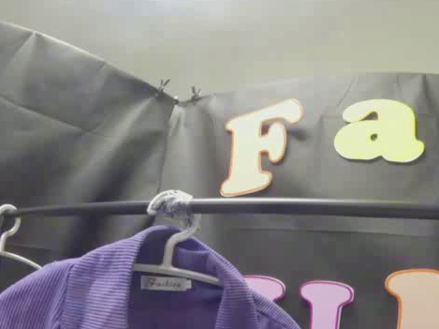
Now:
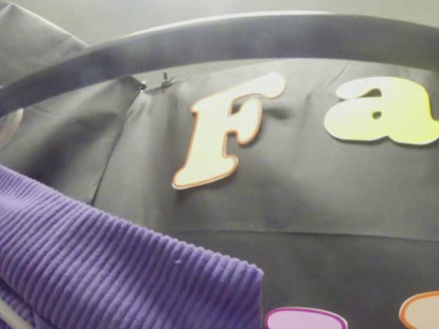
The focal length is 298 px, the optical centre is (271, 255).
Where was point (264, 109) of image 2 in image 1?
[287, 131]
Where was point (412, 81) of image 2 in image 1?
[403, 102]
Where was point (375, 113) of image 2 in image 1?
[373, 135]
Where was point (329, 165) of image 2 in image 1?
[339, 179]
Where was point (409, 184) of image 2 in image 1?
[395, 194]
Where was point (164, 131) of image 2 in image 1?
[203, 144]
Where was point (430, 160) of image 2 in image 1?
[412, 173]
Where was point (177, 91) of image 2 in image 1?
[208, 106]
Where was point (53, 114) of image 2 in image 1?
[111, 137]
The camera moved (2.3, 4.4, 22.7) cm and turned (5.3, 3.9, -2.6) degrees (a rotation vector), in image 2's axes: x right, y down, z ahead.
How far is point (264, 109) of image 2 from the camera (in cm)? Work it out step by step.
In image 1: (287, 131)
Lens distortion: too large to triangulate
Estimated depth: about 61.7 cm
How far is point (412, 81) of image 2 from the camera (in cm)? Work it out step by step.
In image 1: (403, 102)
Lens distortion: too large to triangulate
Estimated depth: about 52.2 cm
